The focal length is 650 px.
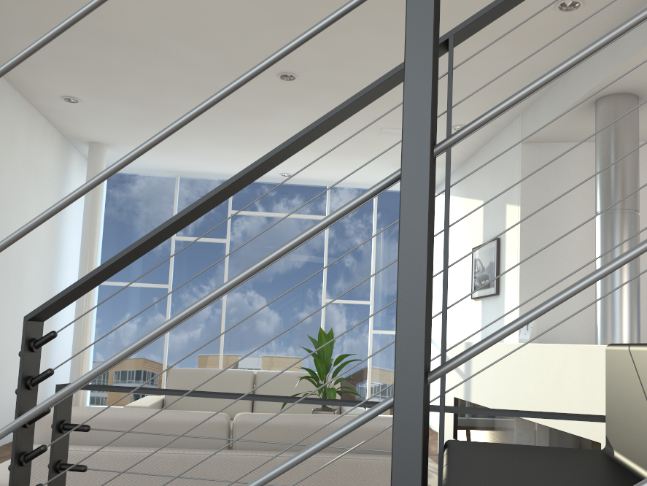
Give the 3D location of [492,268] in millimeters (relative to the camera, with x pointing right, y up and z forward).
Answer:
(1243, -191, 4738)

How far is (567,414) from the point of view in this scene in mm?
1078

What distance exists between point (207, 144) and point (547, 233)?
2832mm

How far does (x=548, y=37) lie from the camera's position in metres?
3.36

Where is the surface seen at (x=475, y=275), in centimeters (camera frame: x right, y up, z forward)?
(121, -26, 513)

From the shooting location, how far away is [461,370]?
4382mm

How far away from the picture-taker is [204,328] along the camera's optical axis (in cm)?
646

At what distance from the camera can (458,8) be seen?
3.11 metres

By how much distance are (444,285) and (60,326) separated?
17.0 ft

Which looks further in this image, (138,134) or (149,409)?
(138,134)

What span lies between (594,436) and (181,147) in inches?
163

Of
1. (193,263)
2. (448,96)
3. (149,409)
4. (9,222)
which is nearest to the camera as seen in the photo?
(448,96)

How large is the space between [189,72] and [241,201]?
2743mm

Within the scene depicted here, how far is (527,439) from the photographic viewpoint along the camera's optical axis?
10.7 ft

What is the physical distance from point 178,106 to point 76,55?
34.9 inches

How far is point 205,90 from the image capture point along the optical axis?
14.0ft

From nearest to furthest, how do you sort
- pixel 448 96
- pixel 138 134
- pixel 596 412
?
1. pixel 448 96
2. pixel 596 412
3. pixel 138 134

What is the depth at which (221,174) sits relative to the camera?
21.3 ft

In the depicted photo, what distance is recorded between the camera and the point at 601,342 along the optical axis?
11.0 feet

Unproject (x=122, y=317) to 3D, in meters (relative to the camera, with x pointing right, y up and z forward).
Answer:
(-1.99, -0.74, 6.41)

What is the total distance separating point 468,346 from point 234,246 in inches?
121

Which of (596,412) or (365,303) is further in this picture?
(365,303)
